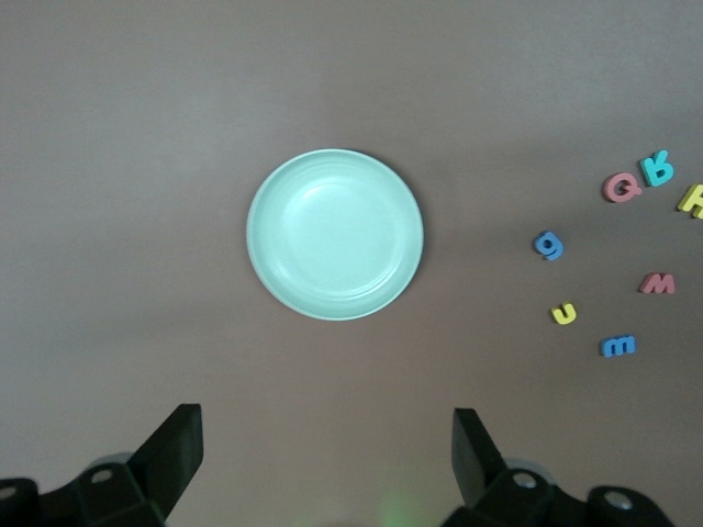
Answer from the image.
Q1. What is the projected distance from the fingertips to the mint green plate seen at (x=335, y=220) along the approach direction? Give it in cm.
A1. 34.7 centimetres forward.

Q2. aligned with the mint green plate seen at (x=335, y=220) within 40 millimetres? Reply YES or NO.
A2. NO

